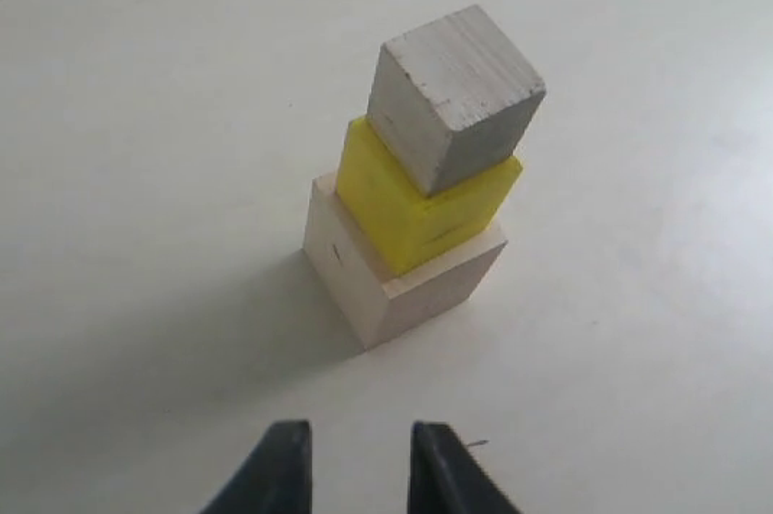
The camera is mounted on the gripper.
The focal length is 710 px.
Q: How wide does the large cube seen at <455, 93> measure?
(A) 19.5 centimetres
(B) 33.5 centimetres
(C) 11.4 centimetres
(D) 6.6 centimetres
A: (D)
